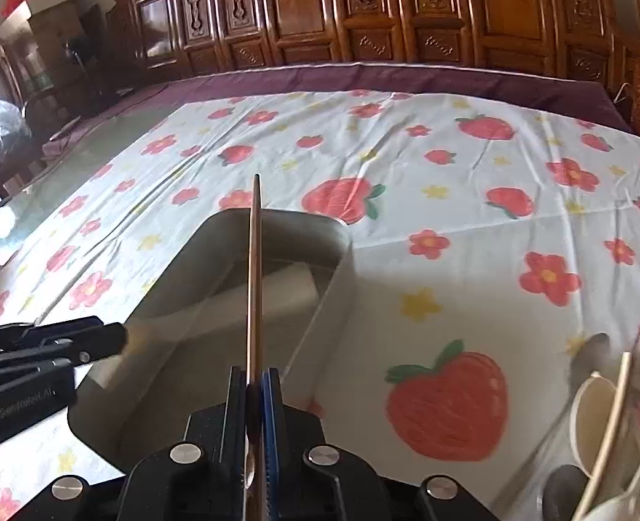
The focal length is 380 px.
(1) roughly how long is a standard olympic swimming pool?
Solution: an olympic pool is 50 meters long.
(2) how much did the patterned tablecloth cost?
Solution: i can't tell what it cost from a photo.
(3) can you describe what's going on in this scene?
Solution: a black gripper is holding a thin brown stick upright over a table covered in a white cloth with red fruit and flower prints. a grey metal tray sits behind the stick, and some spoon-like utensils are at the right edge. carved wooden panels line the background.
(4) If you measured from the camera, would the brown chopstick seen at [254, 272] or the flowered cloth seen at [471, 167] be closer?
Solution: brown chopstick
(5) What's the depth of the surface at [276, 242] in this frame? Give it in mm. Number only.
Solution: 305
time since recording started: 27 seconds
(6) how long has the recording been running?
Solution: it's been running for 27 seconds.
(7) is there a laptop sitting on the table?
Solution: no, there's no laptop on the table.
